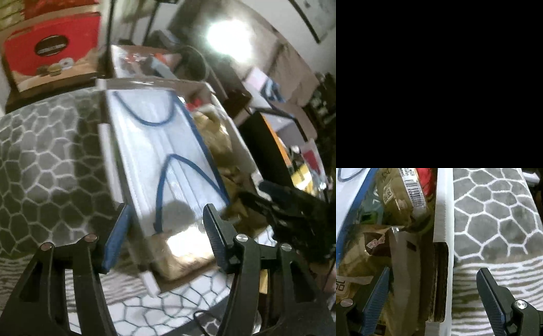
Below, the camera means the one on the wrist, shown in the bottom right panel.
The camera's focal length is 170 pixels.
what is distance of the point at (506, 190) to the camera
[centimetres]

I'd say 19.5 cm.

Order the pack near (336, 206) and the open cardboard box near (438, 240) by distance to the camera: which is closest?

The open cardboard box, it seems.

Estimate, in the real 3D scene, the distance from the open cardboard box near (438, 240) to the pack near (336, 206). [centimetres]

~11.1 cm

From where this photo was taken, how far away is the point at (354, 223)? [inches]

Depth: 5.6 in.

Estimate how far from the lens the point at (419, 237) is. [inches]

It's about 6.7 in away.

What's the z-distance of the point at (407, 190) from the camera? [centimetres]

Roughly 14.7 cm from the viewpoint.

